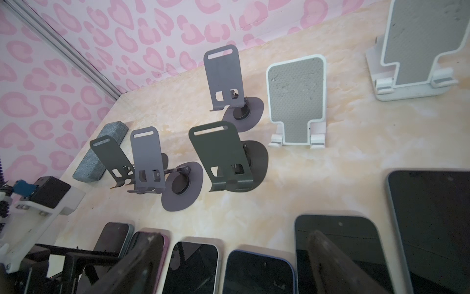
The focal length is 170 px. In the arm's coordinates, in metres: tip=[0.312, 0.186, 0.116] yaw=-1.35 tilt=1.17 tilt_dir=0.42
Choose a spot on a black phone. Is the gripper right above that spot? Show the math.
Black phone: at (260, 274)
Spot straight below the gripper: (273, 260)
Error right in the picture: about -0.015 m
Error up in the picture: about -0.011 m
Picture right, in the arm's axes = (cos(yaw), sin(yaw)) = (cos(-1.35), sin(-1.35)) = (0.219, -0.976)
Picture up, in the arm's axes = (-sin(yaw), cos(yaw)) = (0.976, 0.219)
Move = error right * picture right + error up * picture up = -0.015 * (0.219, -0.976) + (-0.011) * (0.976, 0.219) = (-0.014, 0.012) m
New position = tip + move = (0.312, 0.186) + (-0.014, 0.012) = (0.298, 0.198) m
Distance to move = sqrt((-0.014)^2 + 0.012^2) = 0.018 m
Lined up (within 0.02 m)? 0.018 < 0.02, so yes
